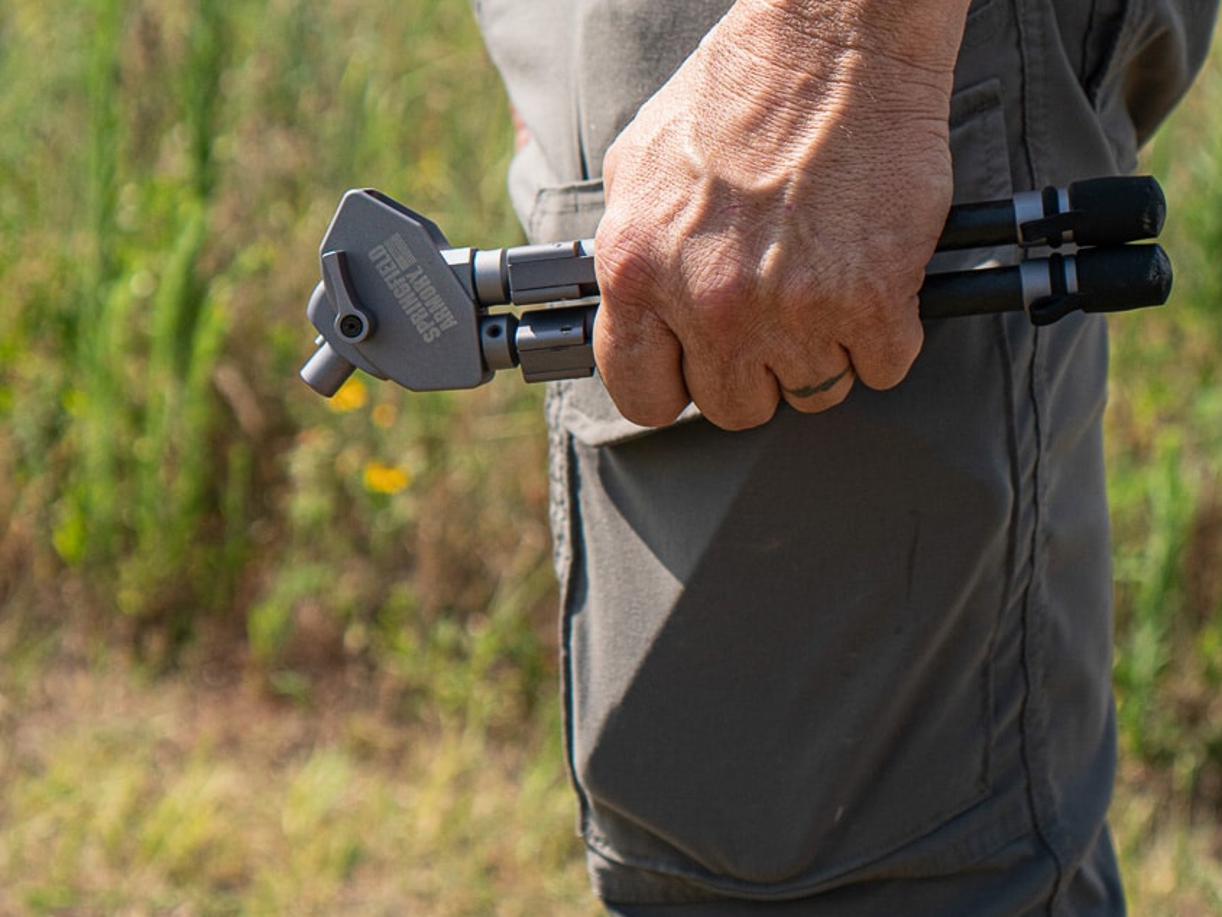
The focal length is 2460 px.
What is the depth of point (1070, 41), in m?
0.680
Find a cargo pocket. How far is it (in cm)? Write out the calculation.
Pixel: (796, 615)
Edge pixels: (674, 893), (995, 83)
Size in pixels = sqrt((995 - 674)**2 + (893 - 83)**2) = 871 px
Actual size ~ 23.7 cm
Depth = focal length * actual size / size in pixels = 2460 * 23.7 / 871 = 66.9 cm
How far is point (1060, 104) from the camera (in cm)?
67.5
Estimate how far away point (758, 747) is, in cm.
67.1
